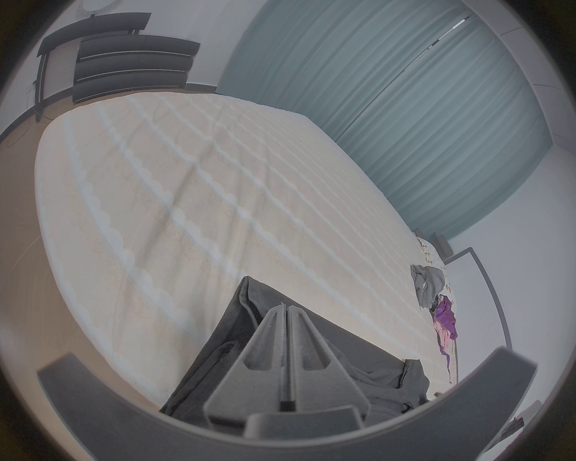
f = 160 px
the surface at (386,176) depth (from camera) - 133.3 cm
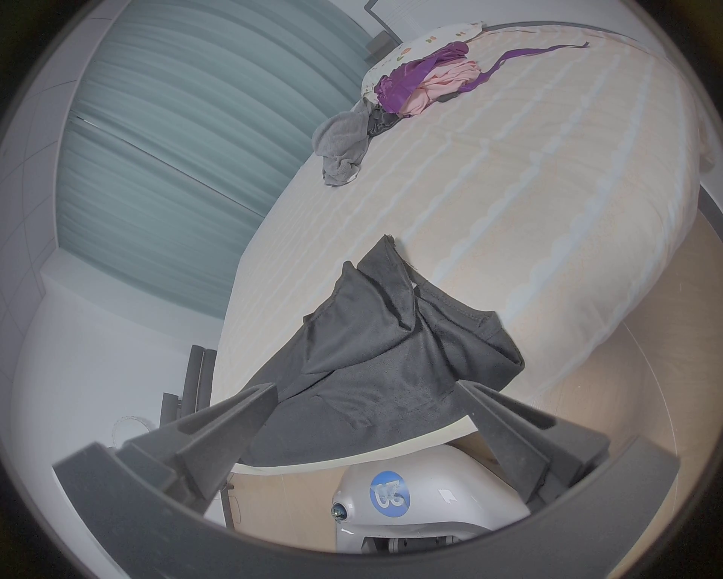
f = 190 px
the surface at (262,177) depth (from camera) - 135.5 cm
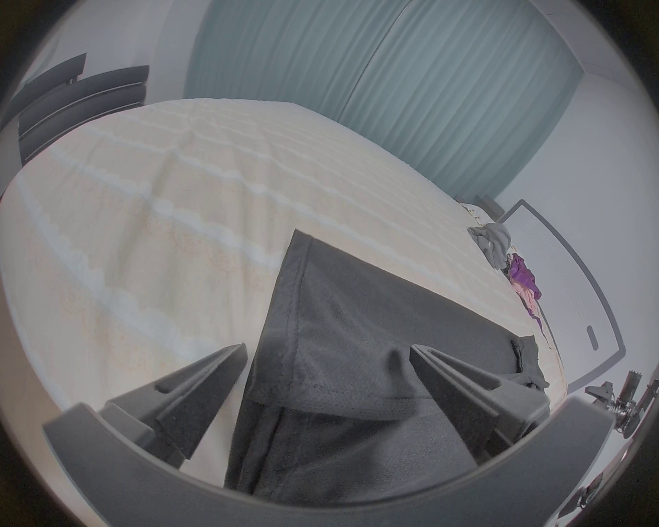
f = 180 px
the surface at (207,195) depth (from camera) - 13.2 cm
